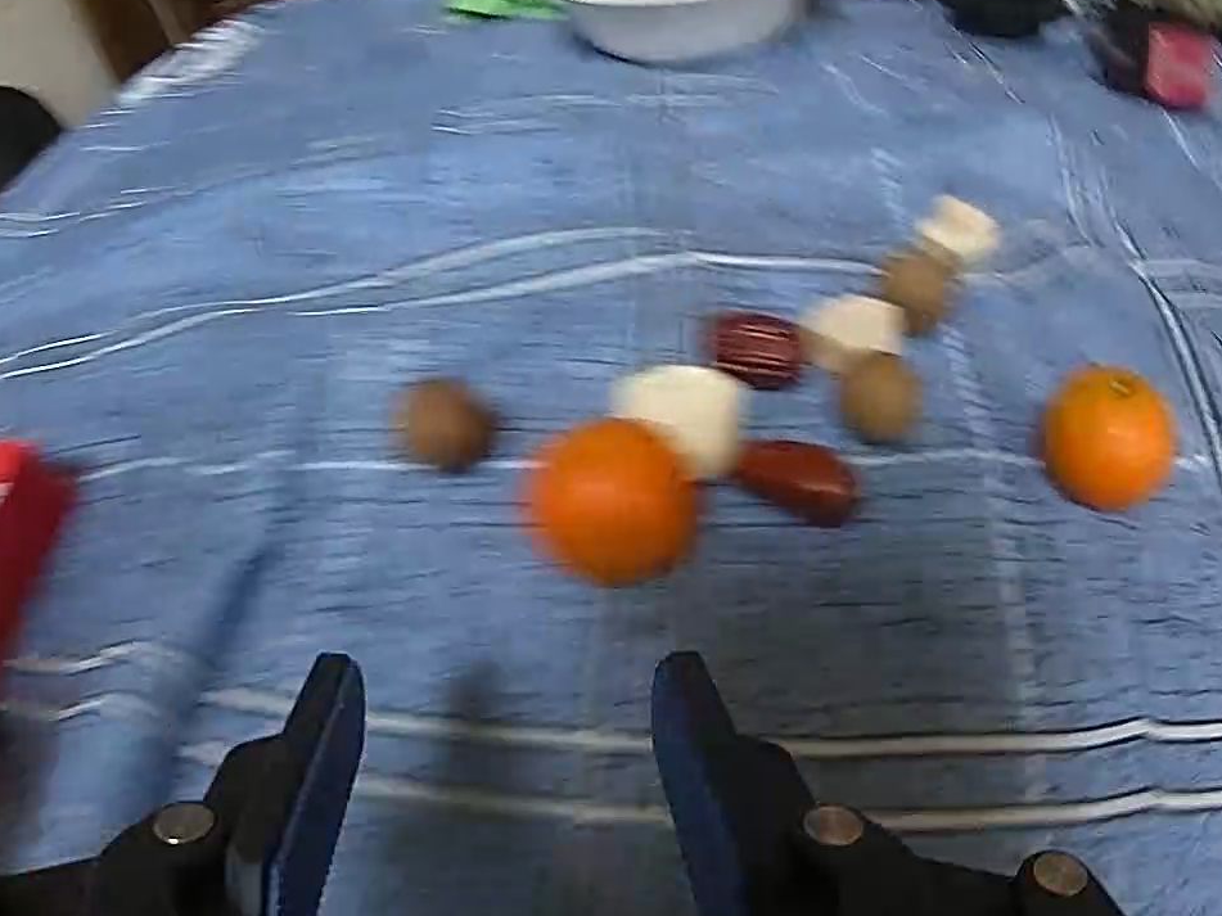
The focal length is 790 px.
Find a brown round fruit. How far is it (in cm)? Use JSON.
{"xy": [445, 425], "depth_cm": 18.0}
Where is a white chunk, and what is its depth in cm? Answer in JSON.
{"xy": [685, 409], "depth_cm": 16.6}
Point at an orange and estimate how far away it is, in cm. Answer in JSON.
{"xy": [616, 499], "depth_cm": 14.2}
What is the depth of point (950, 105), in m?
0.22
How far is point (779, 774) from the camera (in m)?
0.09
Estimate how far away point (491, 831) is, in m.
0.13
